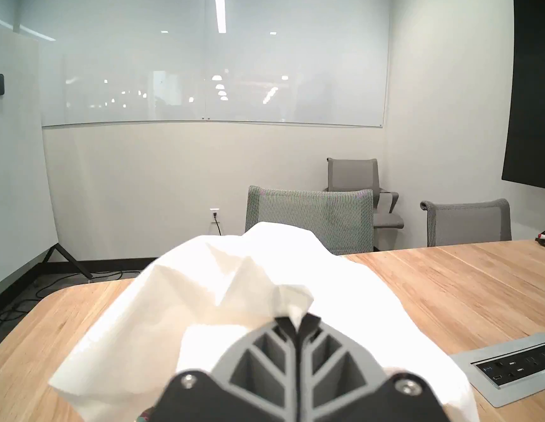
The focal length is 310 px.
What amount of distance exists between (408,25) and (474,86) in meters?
0.916

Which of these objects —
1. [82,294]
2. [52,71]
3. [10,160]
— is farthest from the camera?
[52,71]

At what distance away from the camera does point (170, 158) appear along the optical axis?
2387 mm

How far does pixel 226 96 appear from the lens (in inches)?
92.63

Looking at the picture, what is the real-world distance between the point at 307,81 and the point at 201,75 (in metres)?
0.804

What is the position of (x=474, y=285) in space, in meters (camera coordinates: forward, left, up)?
(0.690, -0.503, -0.181)

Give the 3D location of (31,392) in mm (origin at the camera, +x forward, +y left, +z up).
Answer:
(375, 354, -254)

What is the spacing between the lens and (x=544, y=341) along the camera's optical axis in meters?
0.450

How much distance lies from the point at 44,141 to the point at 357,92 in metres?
2.461

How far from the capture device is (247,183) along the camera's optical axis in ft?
8.213

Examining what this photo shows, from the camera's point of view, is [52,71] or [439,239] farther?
[52,71]

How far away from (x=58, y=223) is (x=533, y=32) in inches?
124.40

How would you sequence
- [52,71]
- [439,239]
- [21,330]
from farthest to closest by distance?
[52,71] > [439,239] > [21,330]

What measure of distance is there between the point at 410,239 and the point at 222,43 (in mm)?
2017

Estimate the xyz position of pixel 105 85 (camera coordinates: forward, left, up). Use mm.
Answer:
(2218, 1226, 930)

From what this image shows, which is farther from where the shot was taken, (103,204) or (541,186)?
(103,204)

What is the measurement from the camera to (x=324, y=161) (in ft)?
8.371

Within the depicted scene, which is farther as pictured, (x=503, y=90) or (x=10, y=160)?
(x=10, y=160)

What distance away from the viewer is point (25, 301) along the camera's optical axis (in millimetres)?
1996

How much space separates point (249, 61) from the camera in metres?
2.325

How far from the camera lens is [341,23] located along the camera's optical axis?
2353 mm

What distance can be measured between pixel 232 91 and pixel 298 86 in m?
0.507

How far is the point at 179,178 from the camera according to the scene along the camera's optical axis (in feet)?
7.955
